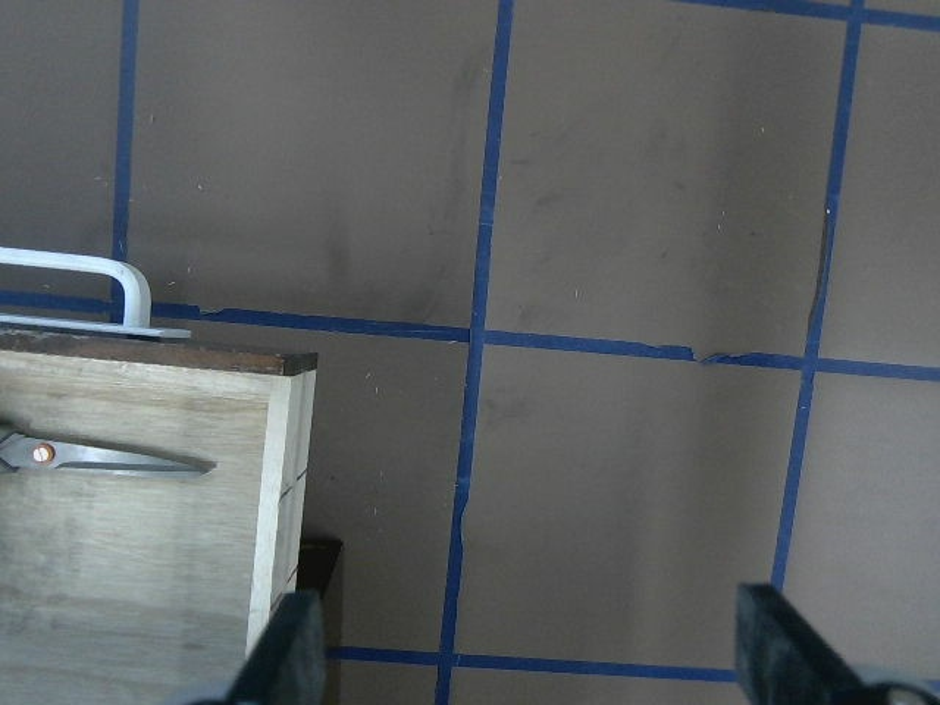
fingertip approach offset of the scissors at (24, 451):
7.1 inches
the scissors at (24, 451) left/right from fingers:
left by 9.5 inches
